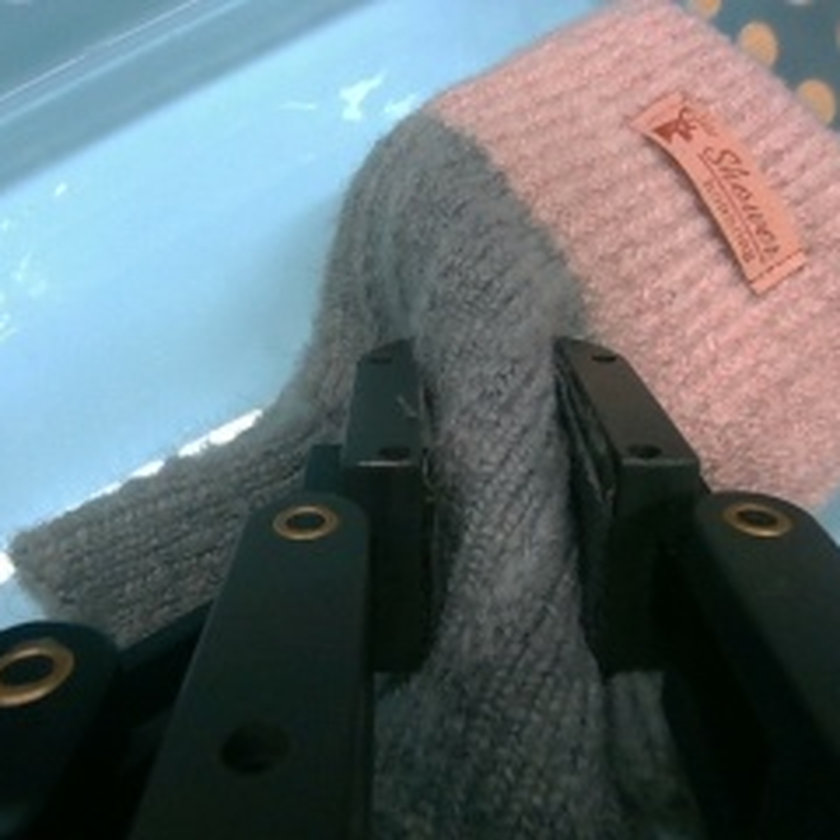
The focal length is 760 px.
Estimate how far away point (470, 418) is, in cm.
9.9
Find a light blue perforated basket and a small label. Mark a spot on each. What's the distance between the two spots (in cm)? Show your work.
Light blue perforated basket: at (19, 183), depth ≈ 15.3 cm
Small label: at (747, 204), depth ≈ 13.1 cm
Difference in the image plane ≈ 13.8 cm
Depth difference = 15.3 − 13.1 = 2.2 cm
Distance = √(difference in the image plane² + depth difference²) = √(13.8² + 2.2²) = 14.0 cm
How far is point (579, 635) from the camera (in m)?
0.087
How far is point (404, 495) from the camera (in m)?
0.081
